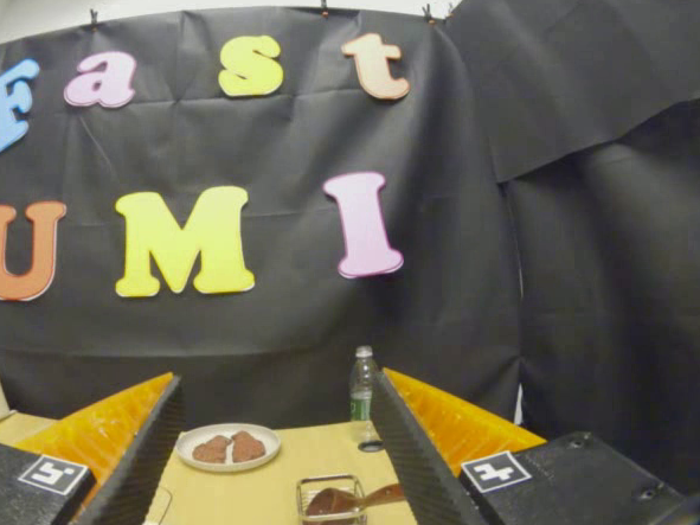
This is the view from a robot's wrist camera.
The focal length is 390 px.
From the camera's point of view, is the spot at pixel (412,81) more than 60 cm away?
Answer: Yes
